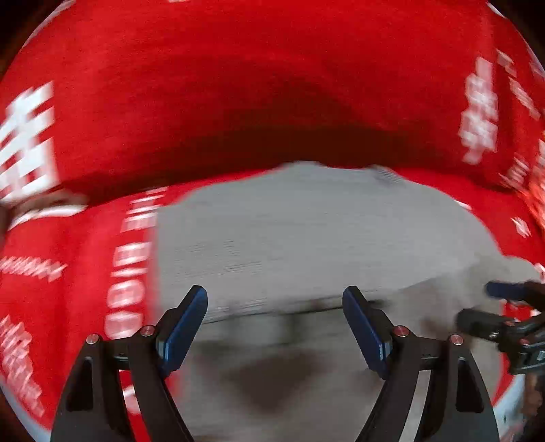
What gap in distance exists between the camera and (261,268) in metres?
0.209

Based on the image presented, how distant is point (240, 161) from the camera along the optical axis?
0.259m

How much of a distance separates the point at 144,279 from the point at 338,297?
0.206 metres

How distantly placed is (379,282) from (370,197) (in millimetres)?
122

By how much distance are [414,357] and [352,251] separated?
0.552 ft

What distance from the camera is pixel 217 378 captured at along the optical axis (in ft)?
0.499

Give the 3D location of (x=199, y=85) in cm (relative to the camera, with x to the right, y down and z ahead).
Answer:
(-7.5, -14.6, 16.5)

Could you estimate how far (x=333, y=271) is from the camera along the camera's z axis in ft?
0.685

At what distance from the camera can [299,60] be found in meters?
0.156

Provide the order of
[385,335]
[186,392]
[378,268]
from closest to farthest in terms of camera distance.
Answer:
[385,335] → [186,392] → [378,268]

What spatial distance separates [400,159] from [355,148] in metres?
0.095

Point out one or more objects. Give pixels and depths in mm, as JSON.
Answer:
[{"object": "red printed cloth", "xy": [238, 85], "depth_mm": 173}]

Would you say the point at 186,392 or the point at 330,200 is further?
the point at 330,200

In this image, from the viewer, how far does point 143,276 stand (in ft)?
0.649

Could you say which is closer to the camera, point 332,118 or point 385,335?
point 385,335

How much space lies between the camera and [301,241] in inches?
8.90

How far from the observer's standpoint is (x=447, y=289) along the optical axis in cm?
19.9

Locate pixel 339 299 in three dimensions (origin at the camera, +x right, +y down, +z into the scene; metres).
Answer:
(0.064, 0.067, 0.194)
